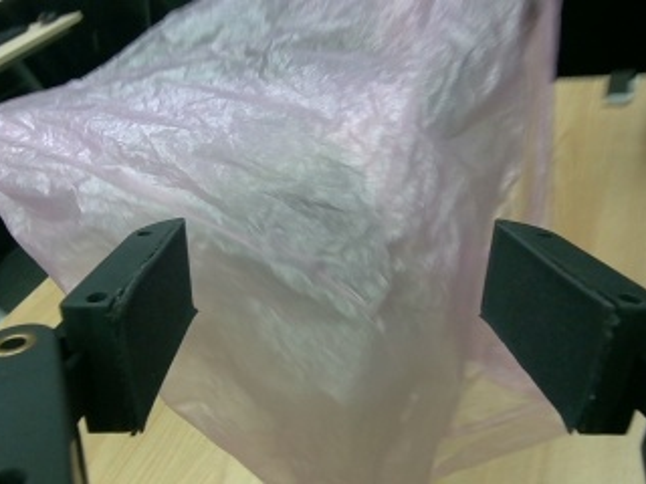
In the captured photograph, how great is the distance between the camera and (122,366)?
71mm

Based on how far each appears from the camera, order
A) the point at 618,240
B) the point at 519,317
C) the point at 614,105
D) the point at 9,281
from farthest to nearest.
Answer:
the point at 9,281
the point at 614,105
the point at 618,240
the point at 519,317

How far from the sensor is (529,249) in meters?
0.092

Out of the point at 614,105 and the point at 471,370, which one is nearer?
the point at 471,370

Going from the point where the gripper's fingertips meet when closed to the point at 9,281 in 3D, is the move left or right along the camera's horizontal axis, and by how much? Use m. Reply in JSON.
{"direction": "left", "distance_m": 1.289}

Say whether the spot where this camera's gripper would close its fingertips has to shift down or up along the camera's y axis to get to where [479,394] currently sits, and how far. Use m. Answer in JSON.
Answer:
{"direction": "down", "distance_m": 0.085}

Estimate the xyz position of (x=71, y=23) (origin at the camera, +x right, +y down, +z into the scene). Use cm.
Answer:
(-88.3, -76.9, 148.7)

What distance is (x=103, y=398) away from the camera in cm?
7.3

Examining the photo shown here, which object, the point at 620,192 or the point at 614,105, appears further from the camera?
the point at 614,105

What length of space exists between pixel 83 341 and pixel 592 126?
1.545 ft

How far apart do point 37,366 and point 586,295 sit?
0.289 ft

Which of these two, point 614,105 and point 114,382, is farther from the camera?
point 614,105

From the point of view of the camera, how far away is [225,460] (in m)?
0.282

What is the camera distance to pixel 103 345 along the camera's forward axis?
69 mm

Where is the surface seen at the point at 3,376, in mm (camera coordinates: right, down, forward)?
(-45, 19, 59)

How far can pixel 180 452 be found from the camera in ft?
0.961

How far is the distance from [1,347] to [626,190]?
41.0cm

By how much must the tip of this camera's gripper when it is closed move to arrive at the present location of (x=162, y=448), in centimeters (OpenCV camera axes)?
(-11.6, 13.6, 18.4)

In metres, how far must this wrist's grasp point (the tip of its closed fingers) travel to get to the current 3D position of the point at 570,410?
0.057

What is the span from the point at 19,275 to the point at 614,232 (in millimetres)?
2039

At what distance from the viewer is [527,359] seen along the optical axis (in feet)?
0.305

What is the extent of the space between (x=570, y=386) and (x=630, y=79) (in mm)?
491

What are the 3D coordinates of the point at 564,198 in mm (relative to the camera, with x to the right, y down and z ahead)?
(195, -35, 363)

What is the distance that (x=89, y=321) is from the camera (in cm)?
6.8

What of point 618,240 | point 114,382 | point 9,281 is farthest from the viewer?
point 9,281

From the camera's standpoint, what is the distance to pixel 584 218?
1.126 ft
